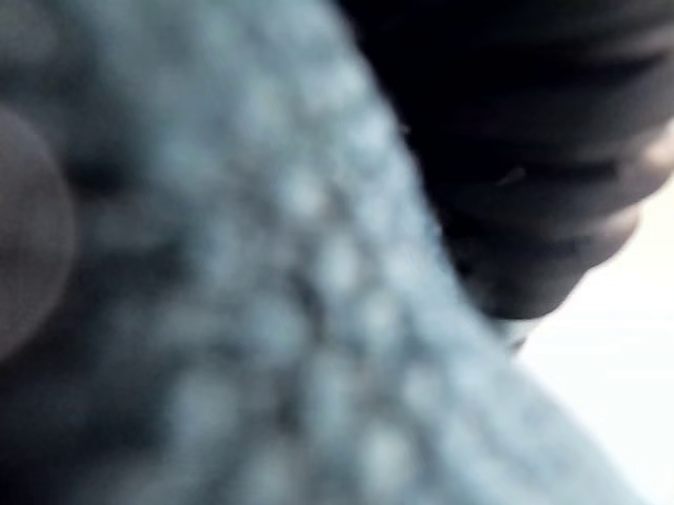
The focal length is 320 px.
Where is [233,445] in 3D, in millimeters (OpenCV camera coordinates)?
(-28, 45, 78)

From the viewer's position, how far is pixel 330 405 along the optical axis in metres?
0.065

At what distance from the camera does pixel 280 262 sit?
0.241 feet

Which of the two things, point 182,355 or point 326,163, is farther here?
point 182,355

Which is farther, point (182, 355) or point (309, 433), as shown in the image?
point (182, 355)

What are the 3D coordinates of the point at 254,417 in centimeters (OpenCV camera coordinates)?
(-2.2, 3.7, 7.5)

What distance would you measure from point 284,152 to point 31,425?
0.082m

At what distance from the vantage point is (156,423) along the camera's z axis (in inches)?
3.01

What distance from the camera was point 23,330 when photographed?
2.74 inches

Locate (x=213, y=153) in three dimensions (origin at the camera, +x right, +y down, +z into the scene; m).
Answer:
(-0.023, -0.019, 0.055)

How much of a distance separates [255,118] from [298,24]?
3.3cm

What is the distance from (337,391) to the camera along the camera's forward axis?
0.221 ft

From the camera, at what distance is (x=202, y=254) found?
0.066m

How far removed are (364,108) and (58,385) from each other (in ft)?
0.352

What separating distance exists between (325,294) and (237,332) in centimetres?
3.2

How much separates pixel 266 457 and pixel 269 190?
55 mm

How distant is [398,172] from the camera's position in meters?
0.076

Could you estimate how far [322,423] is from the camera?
0.063 m

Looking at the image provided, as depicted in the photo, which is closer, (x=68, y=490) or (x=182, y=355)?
(x=68, y=490)

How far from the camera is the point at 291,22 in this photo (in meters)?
0.084
